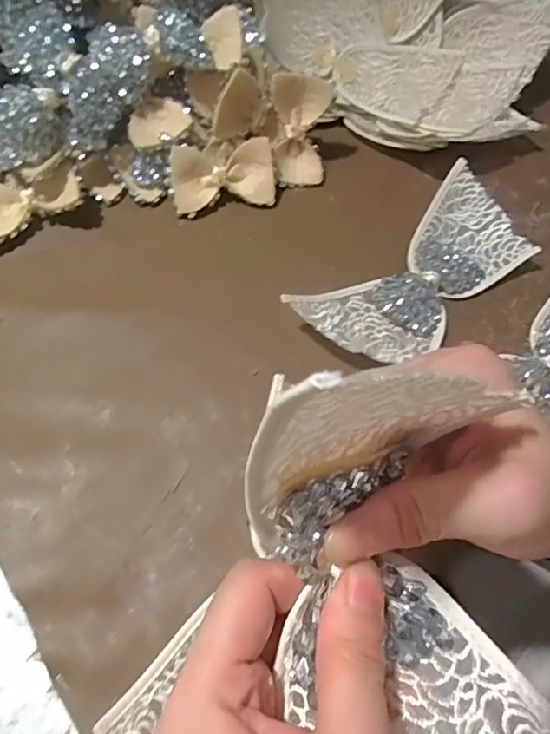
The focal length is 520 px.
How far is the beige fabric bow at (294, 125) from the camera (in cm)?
43.4
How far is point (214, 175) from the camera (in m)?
0.416
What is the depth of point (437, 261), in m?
0.382
